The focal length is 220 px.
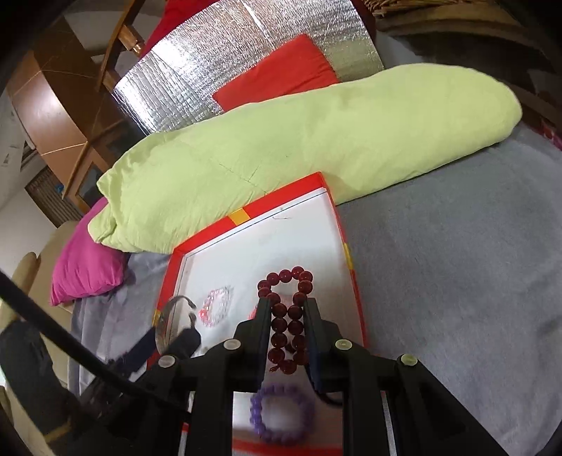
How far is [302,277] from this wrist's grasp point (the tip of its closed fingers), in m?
0.023

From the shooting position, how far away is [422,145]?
7.20 inches

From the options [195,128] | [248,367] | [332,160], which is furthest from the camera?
[195,128]

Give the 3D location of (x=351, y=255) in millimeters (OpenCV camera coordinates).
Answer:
(64, 7, 200)

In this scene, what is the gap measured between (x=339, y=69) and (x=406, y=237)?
693 millimetres

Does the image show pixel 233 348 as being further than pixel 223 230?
No

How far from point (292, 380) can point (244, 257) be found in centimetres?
15.7

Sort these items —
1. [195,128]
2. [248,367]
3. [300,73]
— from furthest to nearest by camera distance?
[300,73] > [195,128] > [248,367]

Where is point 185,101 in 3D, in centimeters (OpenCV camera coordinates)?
(-39.1, -57.8, 64.1)

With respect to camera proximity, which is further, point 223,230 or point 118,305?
point 118,305

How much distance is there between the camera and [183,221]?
303 mm

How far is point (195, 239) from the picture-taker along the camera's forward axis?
0.318 m

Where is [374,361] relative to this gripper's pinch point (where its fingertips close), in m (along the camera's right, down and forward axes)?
(0.033, 0.007, -0.061)

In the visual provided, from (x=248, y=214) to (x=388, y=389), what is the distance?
258 mm

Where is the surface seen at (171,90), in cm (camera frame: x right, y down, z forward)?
(-44.4, -61.8, 59.5)

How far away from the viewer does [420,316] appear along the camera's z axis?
133 millimetres

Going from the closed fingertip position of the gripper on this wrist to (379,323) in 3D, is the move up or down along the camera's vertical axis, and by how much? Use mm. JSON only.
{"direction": "down", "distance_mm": 22}

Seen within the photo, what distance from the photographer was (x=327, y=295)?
17.6 cm

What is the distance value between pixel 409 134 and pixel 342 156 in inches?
3.28

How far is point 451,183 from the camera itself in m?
0.184

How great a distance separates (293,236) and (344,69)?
2.272 feet

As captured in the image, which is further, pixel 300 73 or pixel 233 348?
pixel 300 73

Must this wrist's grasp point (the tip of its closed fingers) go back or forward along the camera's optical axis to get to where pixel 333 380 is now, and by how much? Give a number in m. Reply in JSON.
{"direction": "back", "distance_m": 0.066}

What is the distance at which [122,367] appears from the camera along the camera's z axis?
126mm

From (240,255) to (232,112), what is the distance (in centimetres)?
23.4

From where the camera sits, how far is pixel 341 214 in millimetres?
240

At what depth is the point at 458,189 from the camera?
17.5 centimetres
